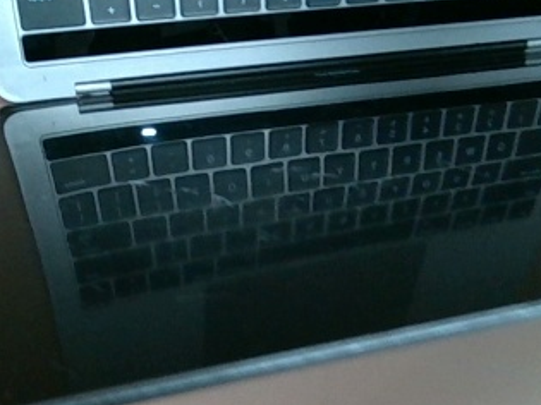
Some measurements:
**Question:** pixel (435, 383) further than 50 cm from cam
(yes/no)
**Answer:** no

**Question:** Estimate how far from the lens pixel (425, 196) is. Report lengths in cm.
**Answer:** 18.2

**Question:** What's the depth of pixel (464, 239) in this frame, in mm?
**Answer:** 156

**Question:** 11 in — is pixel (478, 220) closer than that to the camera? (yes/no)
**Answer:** yes

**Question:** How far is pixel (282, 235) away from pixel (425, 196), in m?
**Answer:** 0.045

